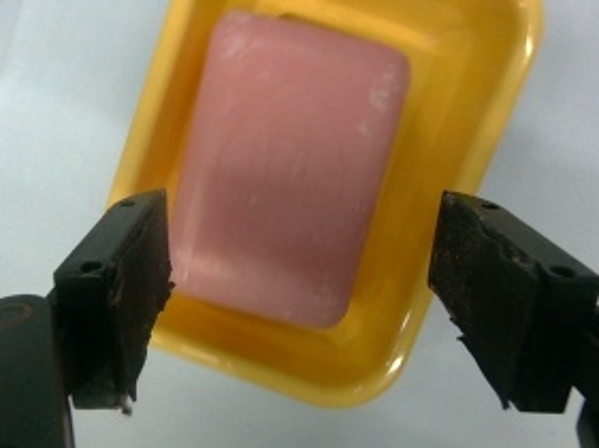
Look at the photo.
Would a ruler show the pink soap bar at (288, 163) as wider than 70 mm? no
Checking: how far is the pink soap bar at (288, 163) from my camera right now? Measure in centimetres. Roughly 11.6 cm.
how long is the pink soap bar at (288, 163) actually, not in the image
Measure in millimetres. Roughly 76 mm.
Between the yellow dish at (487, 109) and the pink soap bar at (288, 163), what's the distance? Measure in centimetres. It's about 5.3 cm.
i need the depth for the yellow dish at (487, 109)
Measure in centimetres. 11.7 cm, roughly.
